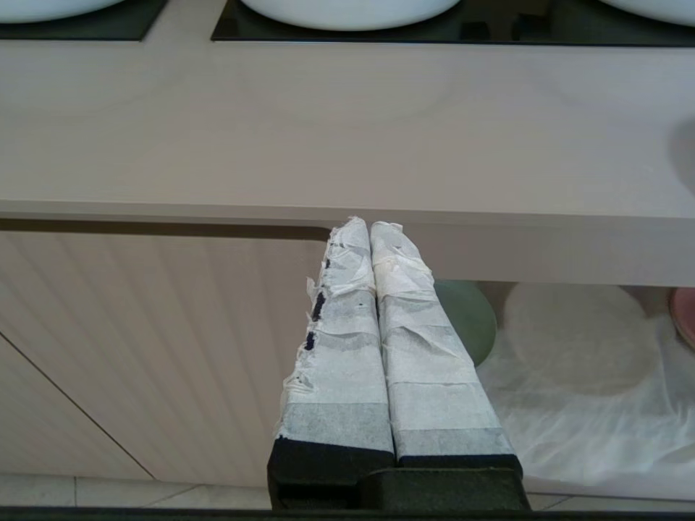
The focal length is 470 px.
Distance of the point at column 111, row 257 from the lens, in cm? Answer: 41.0 centimetres
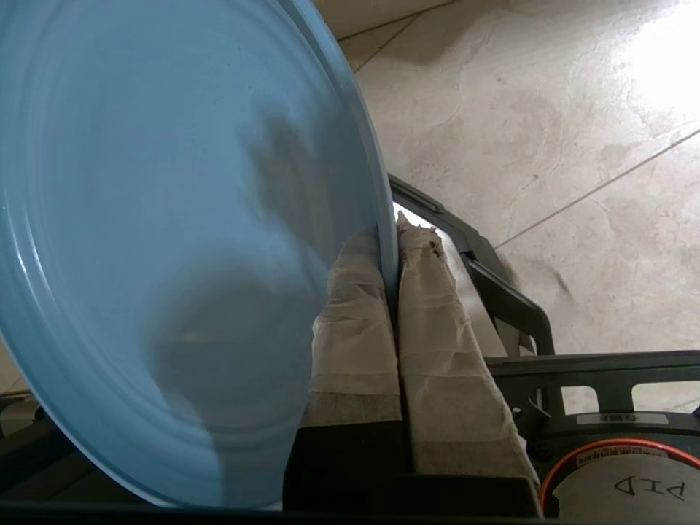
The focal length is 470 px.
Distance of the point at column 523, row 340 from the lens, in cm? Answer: 50.6 centimetres
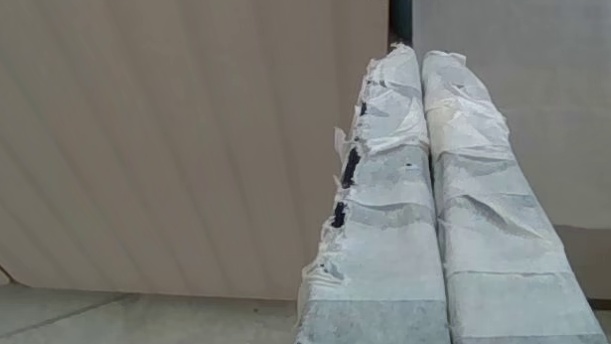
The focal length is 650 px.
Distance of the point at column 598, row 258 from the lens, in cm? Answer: 61.7 centimetres
